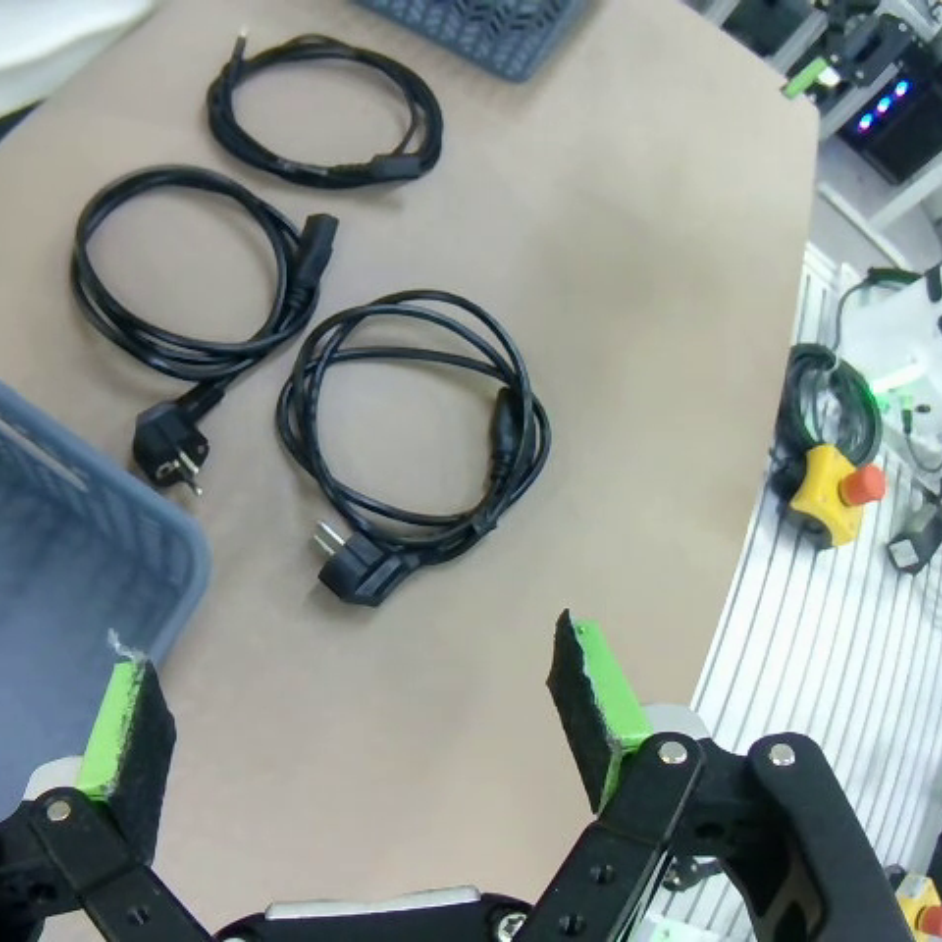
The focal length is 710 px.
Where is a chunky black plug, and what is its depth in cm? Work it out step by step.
Position in the image: (167, 446)
Opposite edges: (135, 424), (206, 440)
Apparent span = √((206 − 135)² + (440 − 424)²) = 73 px
Real span ≈ 3.9 cm
Distance from the camera = focal length × real span / apparent span = 710 × 3.9 / 73 = 37.9 cm
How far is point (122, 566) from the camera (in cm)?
36.2
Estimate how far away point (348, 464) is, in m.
0.409
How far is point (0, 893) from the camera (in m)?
0.082
